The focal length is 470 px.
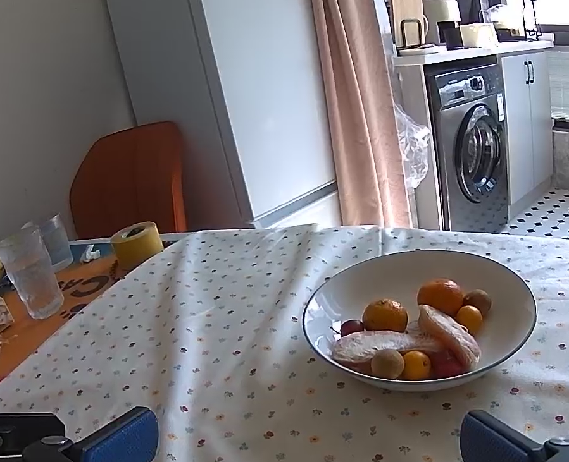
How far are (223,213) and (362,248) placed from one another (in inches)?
30.15

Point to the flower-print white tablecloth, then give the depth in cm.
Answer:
[230,324], 50.7 cm

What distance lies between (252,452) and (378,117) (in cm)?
125.3

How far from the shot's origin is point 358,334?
1.257ft

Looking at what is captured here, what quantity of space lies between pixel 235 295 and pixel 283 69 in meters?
0.87

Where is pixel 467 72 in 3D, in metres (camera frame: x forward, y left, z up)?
(1.809, -0.752, 0.690)

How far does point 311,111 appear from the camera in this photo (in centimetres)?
134.7

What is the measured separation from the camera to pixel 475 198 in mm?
1966

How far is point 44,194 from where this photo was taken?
1.39m

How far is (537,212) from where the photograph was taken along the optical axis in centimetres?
233.2

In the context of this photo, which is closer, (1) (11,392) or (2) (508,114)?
(1) (11,392)

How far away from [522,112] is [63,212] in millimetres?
2159

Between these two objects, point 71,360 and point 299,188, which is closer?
point 71,360

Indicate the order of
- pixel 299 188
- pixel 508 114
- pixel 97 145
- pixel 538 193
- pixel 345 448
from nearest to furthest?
pixel 345 448 < pixel 299 188 < pixel 97 145 < pixel 508 114 < pixel 538 193

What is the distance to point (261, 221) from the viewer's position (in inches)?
50.53

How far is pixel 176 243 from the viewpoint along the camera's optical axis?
0.76 metres

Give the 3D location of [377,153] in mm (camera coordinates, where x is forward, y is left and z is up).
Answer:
(1450, -287, 246)

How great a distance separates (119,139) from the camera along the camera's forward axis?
143.3 cm
